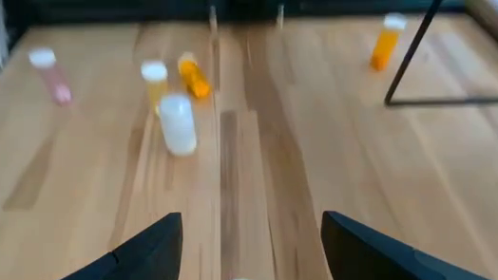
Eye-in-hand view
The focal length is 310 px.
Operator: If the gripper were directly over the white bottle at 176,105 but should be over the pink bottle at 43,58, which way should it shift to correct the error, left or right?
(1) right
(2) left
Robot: (2) left
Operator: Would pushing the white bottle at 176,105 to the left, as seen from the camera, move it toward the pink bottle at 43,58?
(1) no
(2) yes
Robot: (2) yes
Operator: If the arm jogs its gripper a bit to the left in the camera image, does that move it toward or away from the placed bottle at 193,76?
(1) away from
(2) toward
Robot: (2) toward
